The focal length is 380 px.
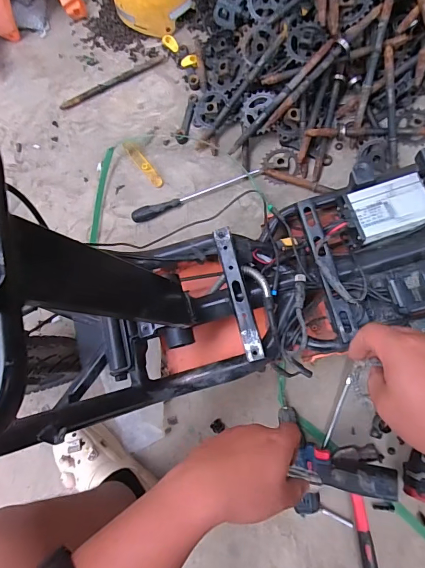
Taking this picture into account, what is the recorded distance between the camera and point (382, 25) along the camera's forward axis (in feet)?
2.498

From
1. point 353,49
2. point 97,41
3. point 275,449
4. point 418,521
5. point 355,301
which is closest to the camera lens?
point 275,449

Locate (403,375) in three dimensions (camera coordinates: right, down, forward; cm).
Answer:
(13.8, 6.6, 27.8)

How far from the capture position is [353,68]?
839 millimetres

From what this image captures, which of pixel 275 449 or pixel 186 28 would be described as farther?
pixel 186 28

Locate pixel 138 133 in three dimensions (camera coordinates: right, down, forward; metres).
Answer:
(-0.188, -0.385, 0.981)

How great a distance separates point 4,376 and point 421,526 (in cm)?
81.1

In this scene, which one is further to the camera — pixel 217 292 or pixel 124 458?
pixel 124 458

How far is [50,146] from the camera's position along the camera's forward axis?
1044mm

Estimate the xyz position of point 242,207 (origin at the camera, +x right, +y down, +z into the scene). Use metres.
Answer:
(0.069, -0.177, 0.890)

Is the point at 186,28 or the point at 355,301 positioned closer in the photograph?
the point at 355,301

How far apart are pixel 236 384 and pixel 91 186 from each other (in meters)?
0.614

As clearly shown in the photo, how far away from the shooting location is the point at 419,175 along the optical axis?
20.60 inches

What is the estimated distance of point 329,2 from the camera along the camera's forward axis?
0.769 metres

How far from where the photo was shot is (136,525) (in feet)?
0.913

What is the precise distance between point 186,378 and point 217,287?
0.466ft

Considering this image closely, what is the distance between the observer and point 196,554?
0.786m

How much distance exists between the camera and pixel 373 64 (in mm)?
781

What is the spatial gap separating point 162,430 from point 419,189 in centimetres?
62.8

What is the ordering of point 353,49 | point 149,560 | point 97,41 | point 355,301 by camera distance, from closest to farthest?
point 149,560
point 355,301
point 353,49
point 97,41

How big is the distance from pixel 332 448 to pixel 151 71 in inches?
39.39

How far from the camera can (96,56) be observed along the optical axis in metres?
1.059

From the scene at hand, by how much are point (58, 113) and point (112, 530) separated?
1074mm
